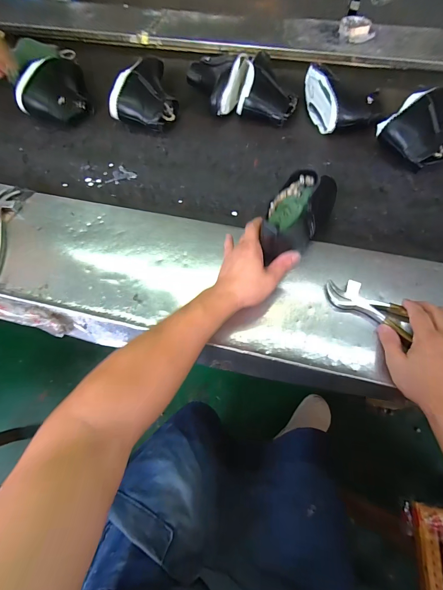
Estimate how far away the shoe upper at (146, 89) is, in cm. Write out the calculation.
Edge pixels: (151, 56), (151, 129)
Actual size ≈ 18.9 cm
Size in the image = 129 - 56 = 73 px
Focal length ≈ 280 px
Depth = focal length × actual size / size in the image = 280 × 18.9 / 73 = 72.5 cm
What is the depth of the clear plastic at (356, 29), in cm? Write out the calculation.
Edge pixels: (338, 30), (375, 31)
Actual size ≈ 11.1 cm
Size in the image = √((375 - 338)² + (31 - 30)²) = 37 px
Depth = focal length × actual size / size in the image = 280 × 11.1 / 37 = 84.0 cm
